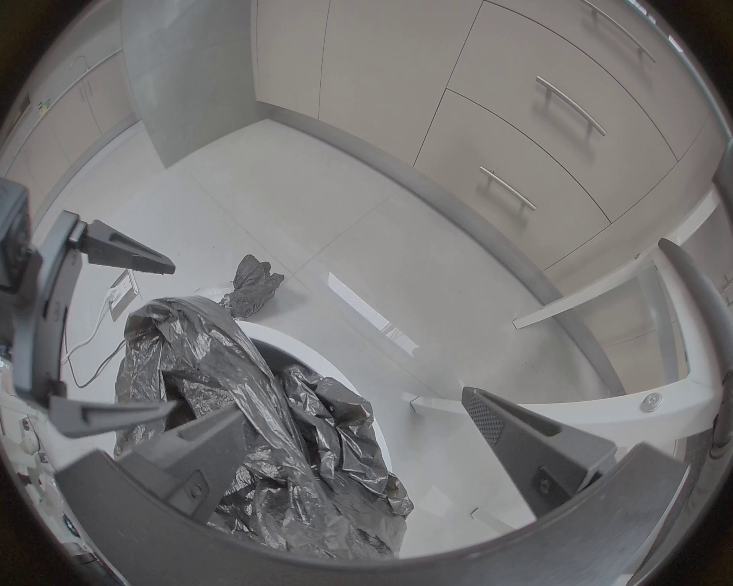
Let me know the depth of the point at column 438, row 131.
[A] 364 millimetres
[B] 189 millimetres
A
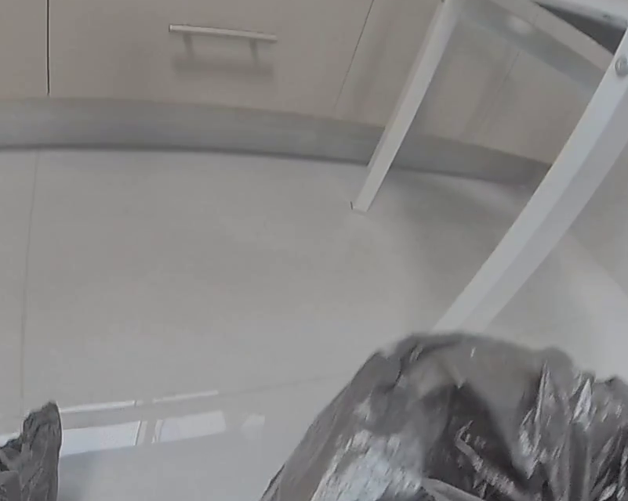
Let me know the depth of the point at column 128, row 120.
[A] 590 millimetres
[B] 1110 millimetres
[C] 166 millimetres
[D] 313 millimetres
A
